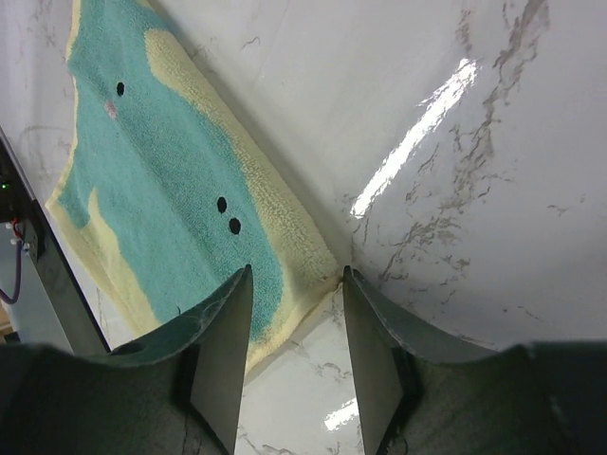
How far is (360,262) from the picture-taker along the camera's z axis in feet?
0.49

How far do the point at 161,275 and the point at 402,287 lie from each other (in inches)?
7.05

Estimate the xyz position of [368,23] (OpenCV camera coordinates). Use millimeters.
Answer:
(23, -69, 125)

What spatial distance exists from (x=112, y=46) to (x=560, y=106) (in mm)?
238

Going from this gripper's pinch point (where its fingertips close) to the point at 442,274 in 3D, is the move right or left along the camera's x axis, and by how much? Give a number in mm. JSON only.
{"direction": "right", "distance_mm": 50}

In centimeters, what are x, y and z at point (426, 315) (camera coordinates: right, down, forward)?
(4.5, 3.1, 13.4)

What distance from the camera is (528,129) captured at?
0.329 ft

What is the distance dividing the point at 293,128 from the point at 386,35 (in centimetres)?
5.2

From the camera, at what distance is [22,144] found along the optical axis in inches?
18.36

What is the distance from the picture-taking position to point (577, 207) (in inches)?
3.81

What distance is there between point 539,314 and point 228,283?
0.10 metres

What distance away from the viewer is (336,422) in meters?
0.18

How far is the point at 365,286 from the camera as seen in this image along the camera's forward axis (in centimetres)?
12.3

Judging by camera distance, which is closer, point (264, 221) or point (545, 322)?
point (545, 322)

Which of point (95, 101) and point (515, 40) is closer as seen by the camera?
point (515, 40)

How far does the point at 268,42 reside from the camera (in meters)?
0.16

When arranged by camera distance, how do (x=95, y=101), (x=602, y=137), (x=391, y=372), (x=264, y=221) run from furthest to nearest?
(x=95, y=101)
(x=264, y=221)
(x=602, y=137)
(x=391, y=372)

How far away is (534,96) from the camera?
0.10 meters

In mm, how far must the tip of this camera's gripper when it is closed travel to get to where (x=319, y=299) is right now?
16

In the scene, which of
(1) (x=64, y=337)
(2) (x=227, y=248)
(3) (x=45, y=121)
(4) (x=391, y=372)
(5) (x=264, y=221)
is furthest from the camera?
(1) (x=64, y=337)

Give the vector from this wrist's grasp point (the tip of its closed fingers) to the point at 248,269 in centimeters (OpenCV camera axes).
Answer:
(-2.0, -0.4, 0.0)

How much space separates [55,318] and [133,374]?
0.61 meters

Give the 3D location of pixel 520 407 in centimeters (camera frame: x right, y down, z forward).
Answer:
(2.1, 1.7, 3.5)

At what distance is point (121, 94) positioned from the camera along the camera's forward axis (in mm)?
231

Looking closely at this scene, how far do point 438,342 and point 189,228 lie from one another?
0.542 ft

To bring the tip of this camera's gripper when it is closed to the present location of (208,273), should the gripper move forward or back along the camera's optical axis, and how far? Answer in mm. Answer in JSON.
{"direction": "forward", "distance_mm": 60}

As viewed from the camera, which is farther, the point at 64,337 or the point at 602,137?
the point at 64,337
